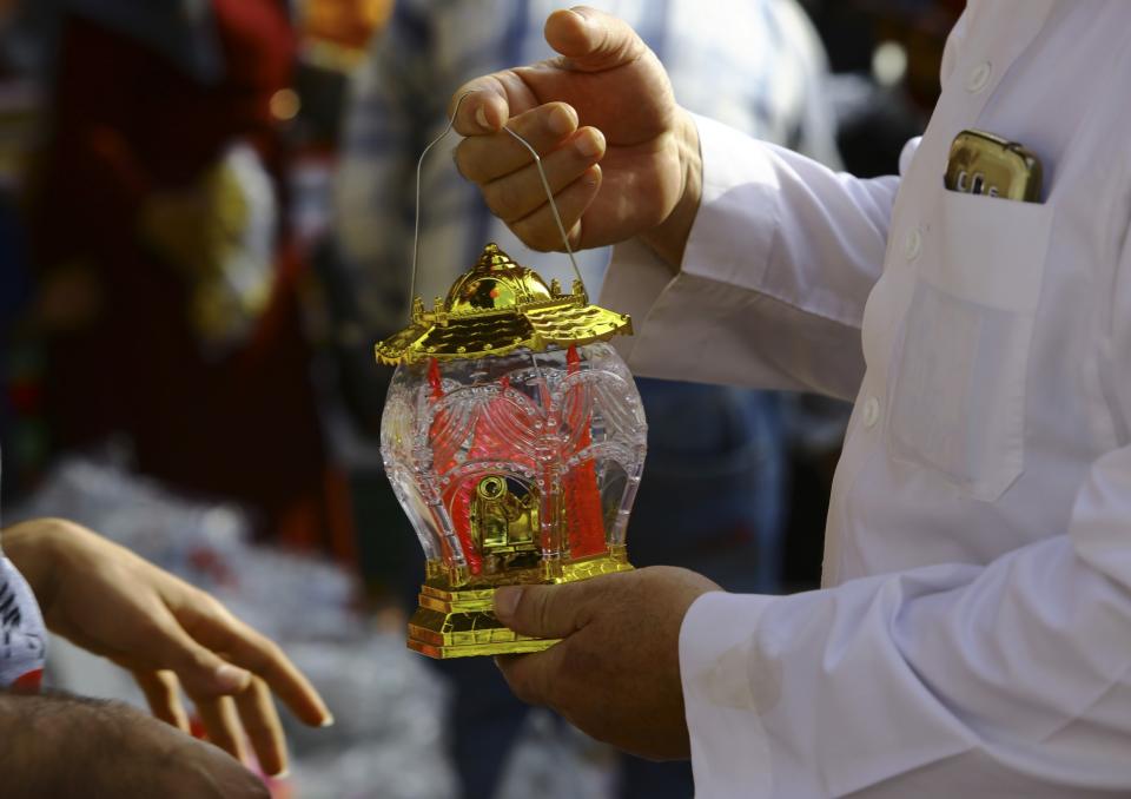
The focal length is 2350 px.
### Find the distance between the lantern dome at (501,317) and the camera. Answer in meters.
1.320 m

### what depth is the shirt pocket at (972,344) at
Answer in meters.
1.183 m

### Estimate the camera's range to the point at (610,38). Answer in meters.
1.319 m

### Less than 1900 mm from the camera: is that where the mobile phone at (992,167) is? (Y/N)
Y

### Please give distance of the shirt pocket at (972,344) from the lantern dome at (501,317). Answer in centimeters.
27.8 cm

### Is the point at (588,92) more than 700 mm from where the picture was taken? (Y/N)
Y

